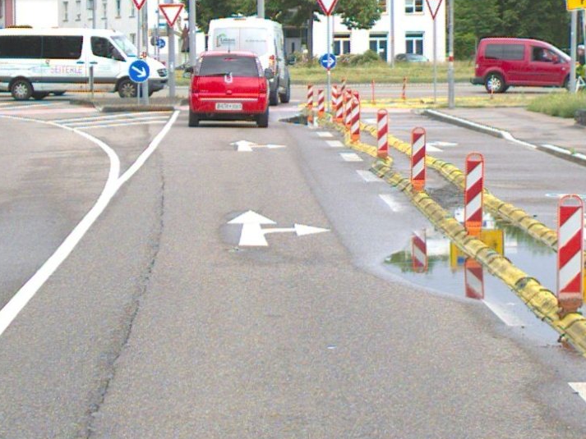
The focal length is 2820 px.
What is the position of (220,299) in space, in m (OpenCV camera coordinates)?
(-0.42, 0.47, 16.41)

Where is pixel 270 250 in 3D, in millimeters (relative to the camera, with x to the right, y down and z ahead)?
(-158, 224, 20274)

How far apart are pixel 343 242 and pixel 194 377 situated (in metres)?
8.65

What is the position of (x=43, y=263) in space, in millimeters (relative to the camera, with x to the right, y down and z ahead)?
(-1703, 304, 19237)

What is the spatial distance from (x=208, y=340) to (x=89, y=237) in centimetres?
782

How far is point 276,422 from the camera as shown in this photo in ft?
37.1

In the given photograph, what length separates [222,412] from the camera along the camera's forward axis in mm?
11496

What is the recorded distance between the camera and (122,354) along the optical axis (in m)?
13.6

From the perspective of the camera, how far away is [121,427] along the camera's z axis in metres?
11.0

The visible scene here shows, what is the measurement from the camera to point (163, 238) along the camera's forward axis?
21733 mm

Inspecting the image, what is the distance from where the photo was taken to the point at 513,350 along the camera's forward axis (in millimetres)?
14120

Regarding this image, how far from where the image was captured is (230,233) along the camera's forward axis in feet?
72.3

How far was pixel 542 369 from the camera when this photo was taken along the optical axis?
13.2 meters

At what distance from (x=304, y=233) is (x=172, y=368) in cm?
906

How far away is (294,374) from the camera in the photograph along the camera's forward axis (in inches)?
507

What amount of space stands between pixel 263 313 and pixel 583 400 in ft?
12.2
